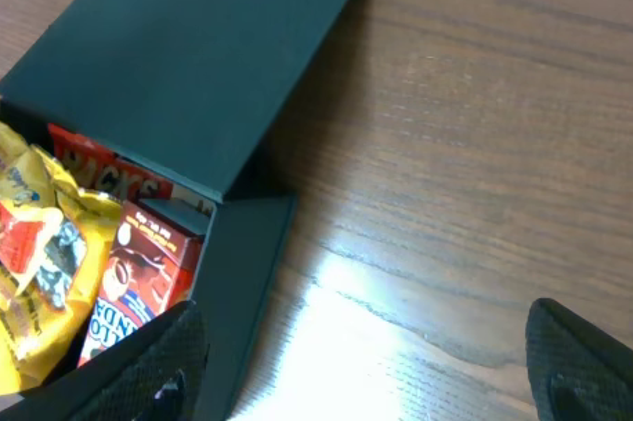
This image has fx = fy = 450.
Question: Which way must you shift to be aligned with the yellow cracker packet at (x=39, y=311): left or right? Reply in plain English.
Answer: Left, as far as I can tell.

Question: Find the depth of the yellow cracker packet at (x=39, y=311). I need it in millimetres. No need to be exact. Reply in plain English.
Answer: It's about 307 mm away.

